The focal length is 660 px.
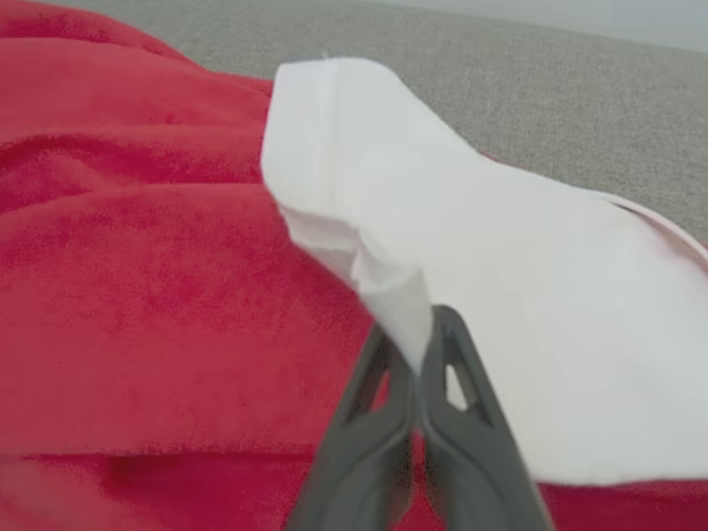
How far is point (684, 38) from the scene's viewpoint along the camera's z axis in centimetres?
46.7

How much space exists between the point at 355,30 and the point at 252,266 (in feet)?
0.701

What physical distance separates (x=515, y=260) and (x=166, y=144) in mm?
86

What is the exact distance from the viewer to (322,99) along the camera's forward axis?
0.565 ft

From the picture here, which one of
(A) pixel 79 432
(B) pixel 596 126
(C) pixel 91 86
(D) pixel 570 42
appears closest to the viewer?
(A) pixel 79 432

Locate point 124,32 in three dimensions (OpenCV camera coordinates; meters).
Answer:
(-0.070, -0.072, 0.217)

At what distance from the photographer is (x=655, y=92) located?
28.9 cm

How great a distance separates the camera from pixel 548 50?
320mm

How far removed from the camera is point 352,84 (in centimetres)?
17.8

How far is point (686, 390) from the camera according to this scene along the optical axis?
12.3cm

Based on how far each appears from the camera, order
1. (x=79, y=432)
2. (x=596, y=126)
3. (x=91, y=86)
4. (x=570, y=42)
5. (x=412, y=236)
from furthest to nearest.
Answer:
(x=570, y=42), (x=596, y=126), (x=91, y=86), (x=412, y=236), (x=79, y=432)

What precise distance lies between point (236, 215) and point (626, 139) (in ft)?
0.581

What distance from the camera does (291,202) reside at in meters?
0.148

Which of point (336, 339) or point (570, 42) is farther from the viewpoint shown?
point (570, 42)

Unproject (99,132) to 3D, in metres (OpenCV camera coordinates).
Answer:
(-0.057, -0.030, 0.158)

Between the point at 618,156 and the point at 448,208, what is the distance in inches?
5.06

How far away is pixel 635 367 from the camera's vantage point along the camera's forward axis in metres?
0.127

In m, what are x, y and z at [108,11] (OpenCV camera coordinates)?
(-0.112, -0.117, 0.326)

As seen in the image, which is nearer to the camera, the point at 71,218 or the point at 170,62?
the point at 71,218

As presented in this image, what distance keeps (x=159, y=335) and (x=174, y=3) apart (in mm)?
252

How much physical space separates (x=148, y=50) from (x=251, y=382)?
12.6 centimetres

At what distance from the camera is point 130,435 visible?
0.124 meters

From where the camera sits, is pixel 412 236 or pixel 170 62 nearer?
pixel 412 236
